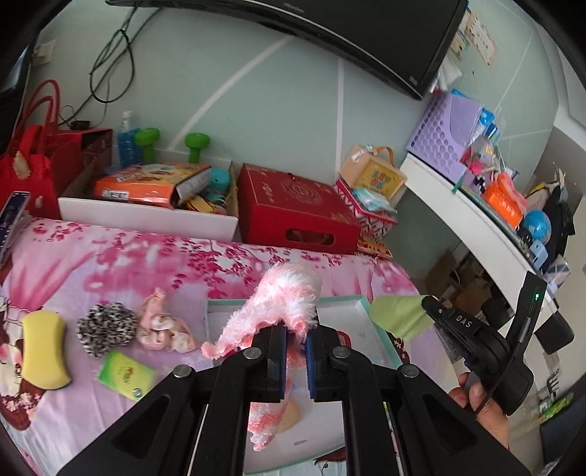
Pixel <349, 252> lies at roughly 67 cm from the camera.
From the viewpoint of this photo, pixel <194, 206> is 45 cm away.
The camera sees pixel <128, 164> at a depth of 48 cm.
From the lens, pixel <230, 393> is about 6 cm away.
